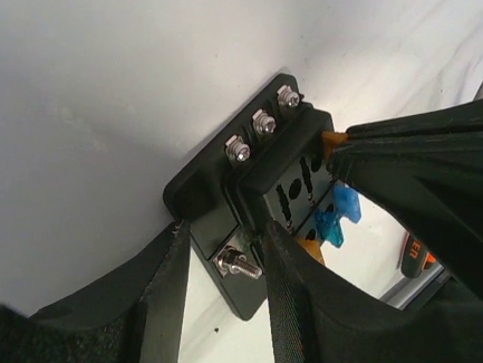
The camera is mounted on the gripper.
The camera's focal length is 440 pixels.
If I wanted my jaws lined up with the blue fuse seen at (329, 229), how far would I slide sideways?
right: 4.8 cm

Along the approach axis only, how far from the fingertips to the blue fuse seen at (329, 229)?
around 1.3 cm

